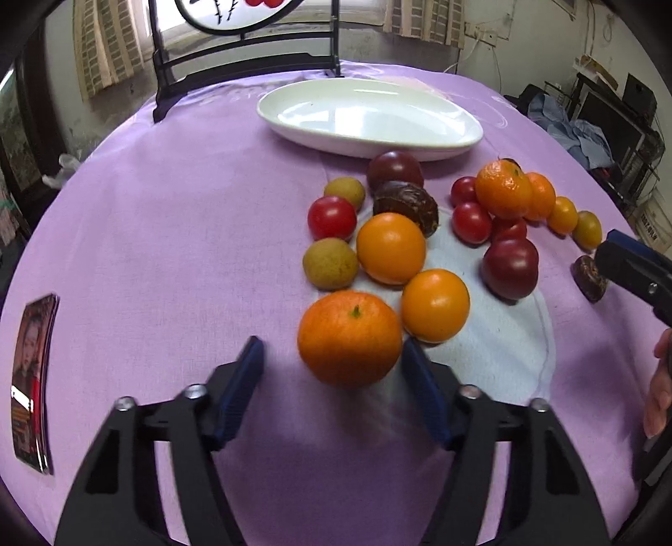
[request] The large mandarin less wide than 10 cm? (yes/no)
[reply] Yes
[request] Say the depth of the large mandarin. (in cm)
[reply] Depth: 9.2 cm.
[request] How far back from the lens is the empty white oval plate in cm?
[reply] About 27.8 cm.
